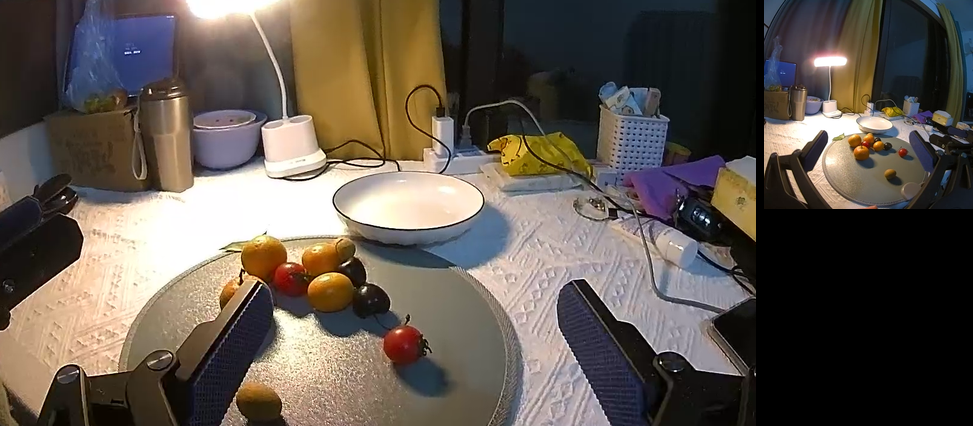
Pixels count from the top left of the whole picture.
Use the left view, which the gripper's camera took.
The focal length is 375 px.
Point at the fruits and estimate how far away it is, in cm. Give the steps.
Position in the image: (323, 278)
Edges: (330, 271), (330, 312)
Size in pixels = 312 - 271 = 41 px
Actual size ~ 3.3 cm
Distance from the camera = focal length * actual size / size in pixels = 375 * 3.3 / 41 = 30.2 cm
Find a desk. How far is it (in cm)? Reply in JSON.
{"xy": [570, 265], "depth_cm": 34.7}
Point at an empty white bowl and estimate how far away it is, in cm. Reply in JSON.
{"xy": [409, 205], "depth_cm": 47.7}
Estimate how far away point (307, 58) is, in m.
0.593
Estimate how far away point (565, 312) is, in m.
0.101
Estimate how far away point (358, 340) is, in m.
0.257
